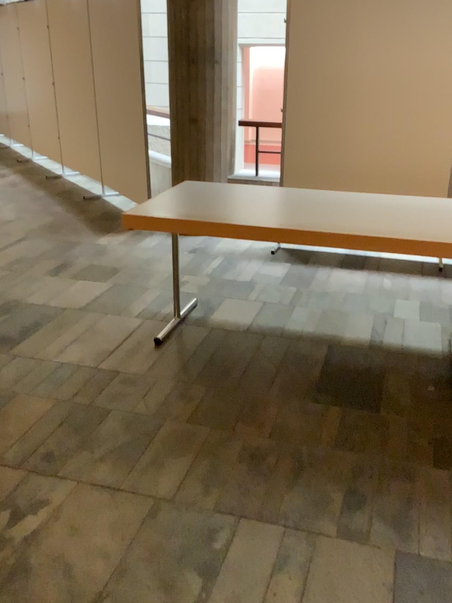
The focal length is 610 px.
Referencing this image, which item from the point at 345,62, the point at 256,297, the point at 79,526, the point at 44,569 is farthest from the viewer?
the point at 345,62

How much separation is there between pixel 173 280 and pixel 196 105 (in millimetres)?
1870

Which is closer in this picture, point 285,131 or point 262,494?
point 262,494

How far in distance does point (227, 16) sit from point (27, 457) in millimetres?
3513

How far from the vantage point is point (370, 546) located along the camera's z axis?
1.98 m

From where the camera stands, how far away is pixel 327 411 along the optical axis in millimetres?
2685

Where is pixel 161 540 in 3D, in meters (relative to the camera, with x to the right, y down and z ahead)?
(-0.20, 0.76, 2.00)

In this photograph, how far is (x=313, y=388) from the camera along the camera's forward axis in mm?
2863

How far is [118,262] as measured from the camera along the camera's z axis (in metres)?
4.43

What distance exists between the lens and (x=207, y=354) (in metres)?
3.18

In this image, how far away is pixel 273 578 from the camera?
73.3 inches

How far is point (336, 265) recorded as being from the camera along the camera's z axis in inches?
172

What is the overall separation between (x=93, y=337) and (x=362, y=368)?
1432 mm

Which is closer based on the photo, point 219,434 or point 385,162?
point 219,434

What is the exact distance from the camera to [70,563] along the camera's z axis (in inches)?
75.3

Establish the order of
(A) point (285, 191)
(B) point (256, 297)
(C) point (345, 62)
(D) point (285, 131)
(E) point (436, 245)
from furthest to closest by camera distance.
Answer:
1. (D) point (285, 131)
2. (C) point (345, 62)
3. (B) point (256, 297)
4. (A) point (285, 191)
5. (E) point (436, 245)

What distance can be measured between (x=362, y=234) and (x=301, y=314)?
3.60 feet

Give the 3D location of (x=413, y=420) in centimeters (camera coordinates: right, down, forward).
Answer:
(80, 51, 262)

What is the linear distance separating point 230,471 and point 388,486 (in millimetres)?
576

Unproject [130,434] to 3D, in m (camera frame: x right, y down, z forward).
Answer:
(-0.39, 0.54, 2.52)

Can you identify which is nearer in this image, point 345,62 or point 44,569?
point 44,569

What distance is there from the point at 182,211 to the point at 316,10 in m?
2.07

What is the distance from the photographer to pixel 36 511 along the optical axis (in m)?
2.12
